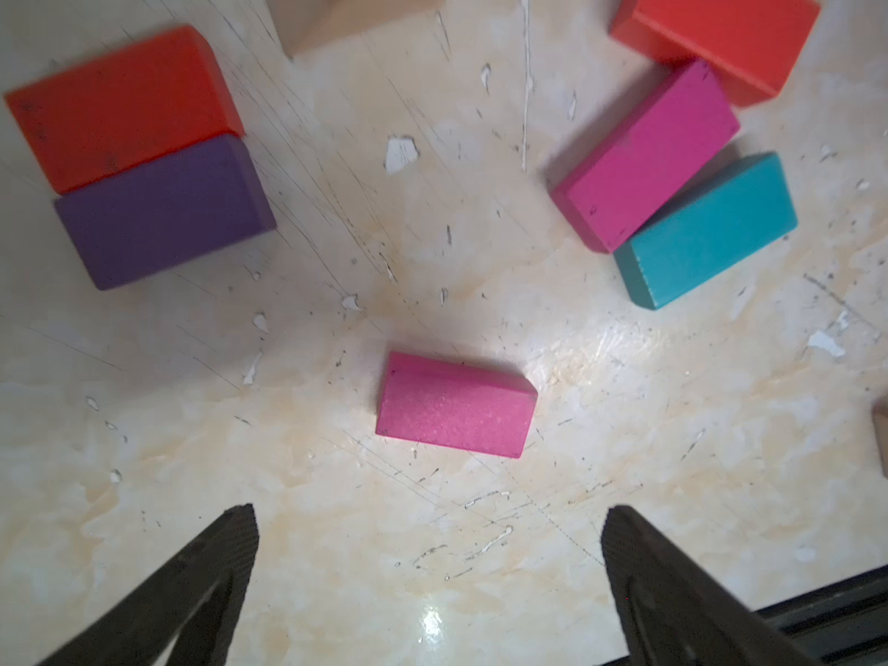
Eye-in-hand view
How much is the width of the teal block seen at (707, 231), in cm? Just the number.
3.2
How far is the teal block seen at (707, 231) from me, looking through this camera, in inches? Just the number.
5.5
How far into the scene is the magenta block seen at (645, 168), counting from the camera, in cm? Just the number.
13.2
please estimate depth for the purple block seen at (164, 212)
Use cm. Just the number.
12.1
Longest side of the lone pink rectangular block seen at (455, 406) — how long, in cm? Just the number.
6.2
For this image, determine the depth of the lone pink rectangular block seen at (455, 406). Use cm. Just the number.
14.5
